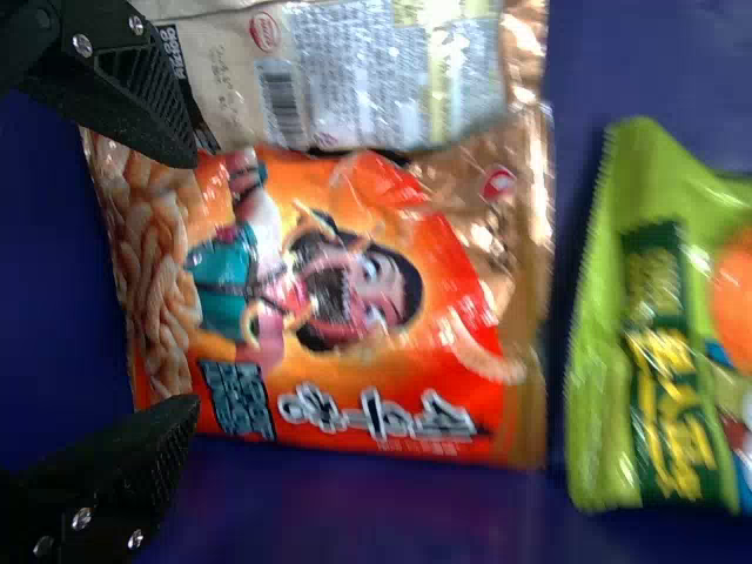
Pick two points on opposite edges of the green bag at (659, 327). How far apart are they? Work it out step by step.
True size: about 15.6 cm
Edge pixels: (659, 126), (659, 504)
Size in pixels = 504 - 126 = 378 px
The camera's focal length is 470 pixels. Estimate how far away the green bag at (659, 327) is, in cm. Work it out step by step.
Depth = focal length * true size / size in pixels = 470 * 15.6 / 378 = 19.4 cm
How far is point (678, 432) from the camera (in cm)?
18.1
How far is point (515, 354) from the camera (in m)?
0.198
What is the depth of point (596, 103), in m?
0.220
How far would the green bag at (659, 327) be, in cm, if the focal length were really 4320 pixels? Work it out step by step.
Depth = focal length * true size / size in pixels = 4320 * 15.6 / 378 = 178.3 cm
